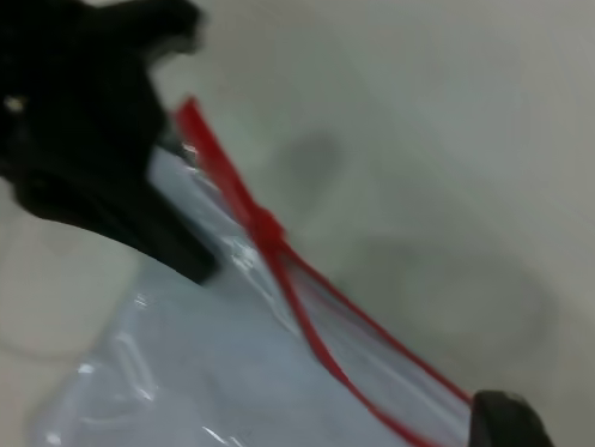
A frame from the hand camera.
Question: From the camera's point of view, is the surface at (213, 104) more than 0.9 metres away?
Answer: no

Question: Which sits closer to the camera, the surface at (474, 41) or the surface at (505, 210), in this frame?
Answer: It looks like the surface at (505, 210) is nearer.

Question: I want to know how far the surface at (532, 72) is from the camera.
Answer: The surface at (532, 72) sits about 0.375 metres away.

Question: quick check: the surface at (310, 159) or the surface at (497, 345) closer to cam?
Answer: Pretty sure it's the surface at (497, 345).

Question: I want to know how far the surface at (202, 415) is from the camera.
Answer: Close to 0.342 metres.

